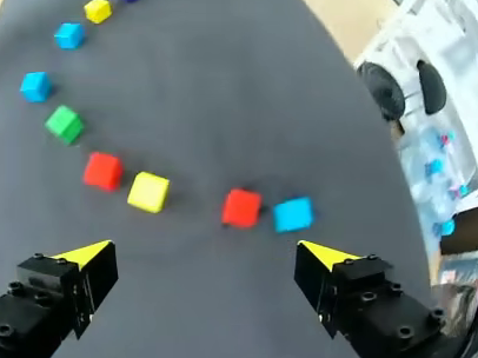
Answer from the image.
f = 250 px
Q: Knock the blue cube at 294,216 into the yellow cube at 148,192: which way does the yellow cube at 148,192 go on camera, left or right?
A: left
Q: If y coordinates were measured upward from the bottom edge of the photo, which of the yellow cube at 148,192 or the green cube at 64,124 would have the smaller y?
A: the yellow cube
Q: Turn this photo 90° to the right: does the blue cube at 294,216 end up below or above the yellow cube at 148,192?
A: below
Q: If the image is read out row by row starting from the top, is the red cube at 243,206 reached before the green cube at 64,124?
A: no
Q: An instruction says 'move ___ from the green cube at 64,124 to reach the red cube at 243,206' in the camera's view. Which word would make it wrong, left or right?
A: left
Q: Which way could the green cube at 64,124 slide in the image and risk hitting the red cube at 243,206, left or right?
A: right
